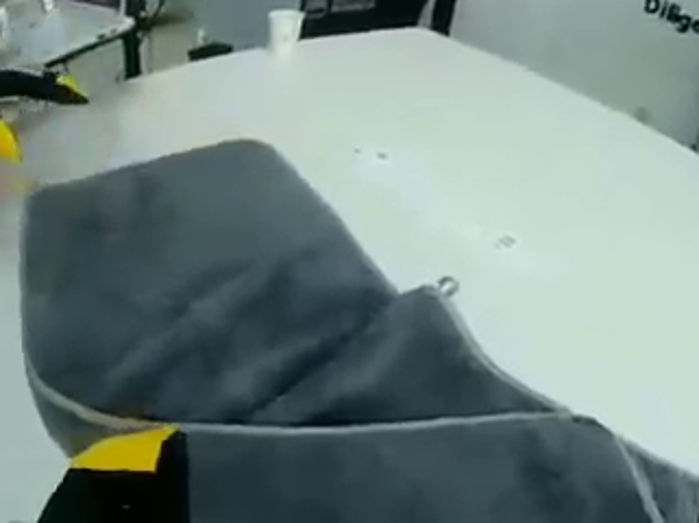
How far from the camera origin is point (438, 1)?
100.92 inches

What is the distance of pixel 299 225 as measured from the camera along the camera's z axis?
17.73 inches

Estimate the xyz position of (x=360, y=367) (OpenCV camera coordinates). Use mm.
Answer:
(6, 72, 307)

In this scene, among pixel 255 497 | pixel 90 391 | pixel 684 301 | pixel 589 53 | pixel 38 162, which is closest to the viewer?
pixel 255 497

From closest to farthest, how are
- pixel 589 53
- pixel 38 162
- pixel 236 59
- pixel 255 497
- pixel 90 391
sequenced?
pixel 255 497 < pixel 90 391 < pixel 38 162 < pixel 236 59 < pixel 589 53

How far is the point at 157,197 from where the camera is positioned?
0.478m

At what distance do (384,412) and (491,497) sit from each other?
91 millimetres

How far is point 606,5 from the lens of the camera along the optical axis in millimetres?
1959

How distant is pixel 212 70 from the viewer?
2.591 feet

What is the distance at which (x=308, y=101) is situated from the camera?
2.277 feet

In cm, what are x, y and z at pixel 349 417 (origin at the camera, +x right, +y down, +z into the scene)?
(-0.2, 10.3, 29.4)

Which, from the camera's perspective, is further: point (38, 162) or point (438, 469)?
point (38, 162)

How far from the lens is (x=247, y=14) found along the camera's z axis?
2.430 m

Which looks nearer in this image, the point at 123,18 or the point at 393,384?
the point at 393,384

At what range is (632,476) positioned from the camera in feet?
0.843

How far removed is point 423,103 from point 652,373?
550 mm

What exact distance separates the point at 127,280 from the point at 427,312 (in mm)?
266

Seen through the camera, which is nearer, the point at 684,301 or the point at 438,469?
the point at 438,469

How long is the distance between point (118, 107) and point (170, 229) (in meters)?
0.376

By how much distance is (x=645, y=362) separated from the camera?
34.3 cm

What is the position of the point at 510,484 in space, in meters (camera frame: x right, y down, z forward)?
(0.099, 0.148, 0.262)

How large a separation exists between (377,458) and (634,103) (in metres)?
2.591

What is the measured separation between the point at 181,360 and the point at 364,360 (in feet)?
0.450
